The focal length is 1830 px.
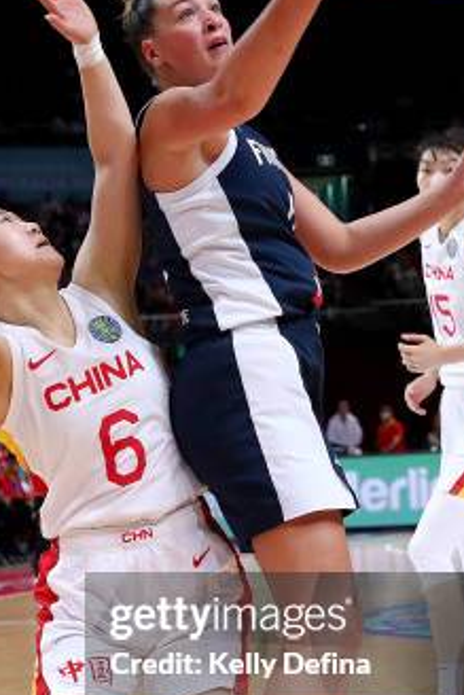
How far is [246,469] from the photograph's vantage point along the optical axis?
366 cm

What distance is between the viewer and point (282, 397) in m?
3.69

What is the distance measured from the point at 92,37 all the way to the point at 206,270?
0.61 meters

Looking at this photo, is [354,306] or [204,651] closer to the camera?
[204,651]

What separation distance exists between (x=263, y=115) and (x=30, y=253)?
23.2 metres

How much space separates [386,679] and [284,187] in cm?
481

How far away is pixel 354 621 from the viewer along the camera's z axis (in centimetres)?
377

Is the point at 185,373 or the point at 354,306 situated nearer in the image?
the point at 185,373

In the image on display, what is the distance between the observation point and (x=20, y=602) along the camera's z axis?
1358 cm

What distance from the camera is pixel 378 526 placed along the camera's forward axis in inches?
759

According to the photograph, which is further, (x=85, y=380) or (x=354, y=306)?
(x=354, y=306)

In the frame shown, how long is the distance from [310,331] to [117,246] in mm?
449

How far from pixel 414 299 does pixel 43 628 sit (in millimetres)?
22294

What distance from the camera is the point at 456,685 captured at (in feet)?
21.1

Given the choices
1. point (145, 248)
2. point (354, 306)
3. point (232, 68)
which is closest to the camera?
point (232, 68)

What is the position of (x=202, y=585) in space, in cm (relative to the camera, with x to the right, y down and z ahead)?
(-6, 48, 369)

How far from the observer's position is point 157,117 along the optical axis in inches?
144

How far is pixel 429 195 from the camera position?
13.4ft

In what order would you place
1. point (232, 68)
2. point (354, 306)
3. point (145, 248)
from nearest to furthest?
point (232, 68), point (145, 248), point (354, 306)

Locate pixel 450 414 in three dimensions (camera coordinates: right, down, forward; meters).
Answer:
(0.78, 0.24, 6.56)

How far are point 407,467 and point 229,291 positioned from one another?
1612cm

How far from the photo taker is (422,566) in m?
6.28

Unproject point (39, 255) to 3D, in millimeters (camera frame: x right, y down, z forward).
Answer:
(-407, -194, 3865)
